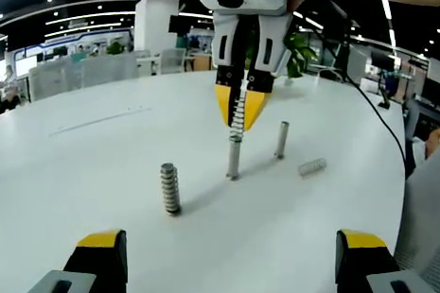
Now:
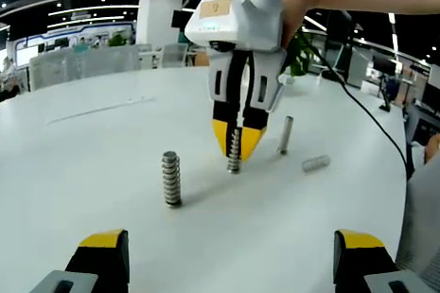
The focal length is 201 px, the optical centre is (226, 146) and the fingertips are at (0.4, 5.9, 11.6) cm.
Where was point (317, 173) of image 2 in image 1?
[314, 177]
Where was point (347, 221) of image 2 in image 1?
[345, 223]
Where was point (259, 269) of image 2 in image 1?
[258, 274]
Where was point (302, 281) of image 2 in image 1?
[302, 285]
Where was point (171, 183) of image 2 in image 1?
[170, 193]
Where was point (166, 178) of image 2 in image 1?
[164, 188]
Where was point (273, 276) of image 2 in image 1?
[273, 281]
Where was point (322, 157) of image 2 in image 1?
[318, 160]
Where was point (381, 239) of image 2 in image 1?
[383, 239]
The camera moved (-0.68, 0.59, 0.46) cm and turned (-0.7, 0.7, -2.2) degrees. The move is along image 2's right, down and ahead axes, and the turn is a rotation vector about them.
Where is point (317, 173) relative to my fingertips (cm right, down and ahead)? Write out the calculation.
Match in image 1: (314, 177)
Lens distortion: small
With the camera's turn undone = (314, 177) rotated by (0.7, -0.7, 2.2) degrees = (310, 178)
Parallax in x = 310 - 317 = -7 px, too small to triangulate
Estimated depth ≈ 26.0 cm
Right of the camera ≈ 12.8 cm
Down from the camera ≈ 3.8 cm
Offset = (right, down, depth) - fingertips = (12.8, 3.8, 26.0) - (0.4, 5.9, 11.6) = (12.4, -2.1, 14.4) cm
Would closing now pinch that exact spot? no
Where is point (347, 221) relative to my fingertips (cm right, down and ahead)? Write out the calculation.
Match in image 1: (345, 223)
Lens distortion: too large to triangulate
Estimated depth ≈ 18.0 cm
Right of the camera ≈ 13.3 cm
Down from the camera ≈ 8.2 cm
Offset = (right, down, depth) - fingertips = (13.3, 8.2, 18.0) - (0.4, 5.9, 11.6) = (12.9, 2.3, 6.4) cm
Would closing now pinch that exact spot? no
